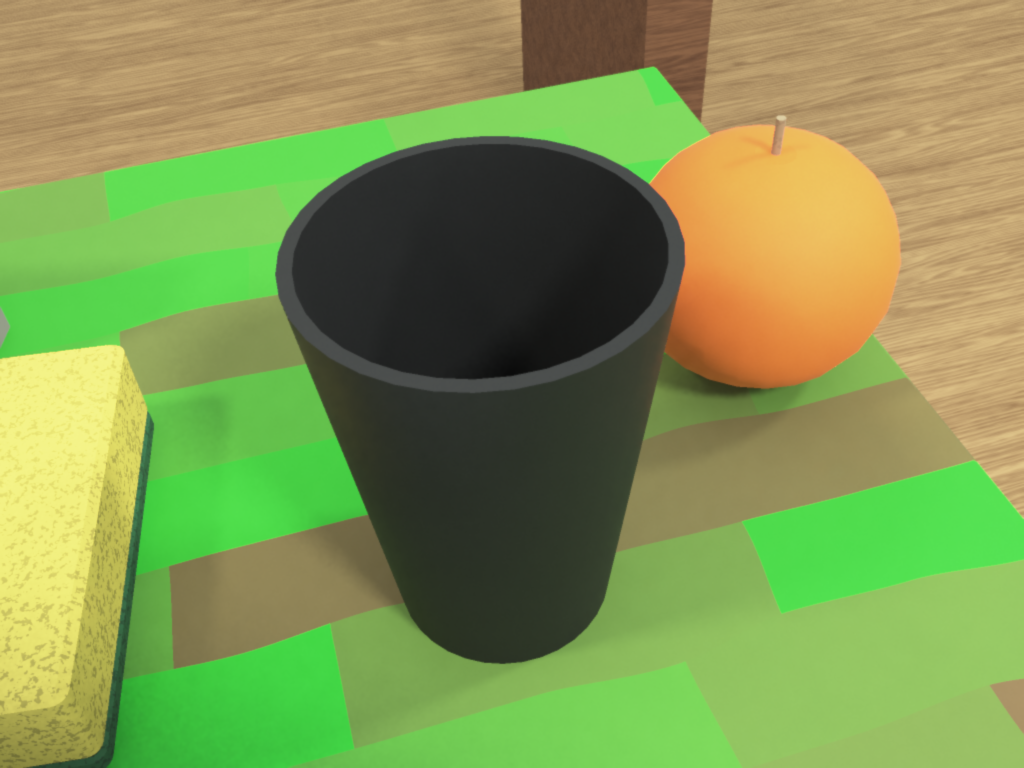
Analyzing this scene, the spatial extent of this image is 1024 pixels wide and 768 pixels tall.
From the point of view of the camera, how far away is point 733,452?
291mm

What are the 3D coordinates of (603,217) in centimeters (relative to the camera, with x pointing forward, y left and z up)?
(21.7, -1.9, 3.4)

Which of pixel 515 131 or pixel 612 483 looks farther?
pixel 515 131

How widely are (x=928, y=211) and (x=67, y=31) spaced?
1.598m

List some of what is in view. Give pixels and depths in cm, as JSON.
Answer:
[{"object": "cup", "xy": [483, 300], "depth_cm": 24.2}]

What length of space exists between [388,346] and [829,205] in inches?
4.53

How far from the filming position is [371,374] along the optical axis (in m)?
0.172

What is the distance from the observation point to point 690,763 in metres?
0.229

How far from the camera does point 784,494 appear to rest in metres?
0.280

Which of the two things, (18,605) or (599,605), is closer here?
(18,605)

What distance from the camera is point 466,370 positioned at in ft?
0.832

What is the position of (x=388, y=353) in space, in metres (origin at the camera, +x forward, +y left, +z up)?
(0.237, 0.028, 0.007)

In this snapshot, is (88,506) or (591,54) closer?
(88,506)

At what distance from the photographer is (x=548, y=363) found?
0.250 metres

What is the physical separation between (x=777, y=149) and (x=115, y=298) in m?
0.214

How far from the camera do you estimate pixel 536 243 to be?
9.09 inches

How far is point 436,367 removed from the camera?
0.820 ft

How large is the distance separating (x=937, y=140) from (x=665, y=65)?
2.149 ft
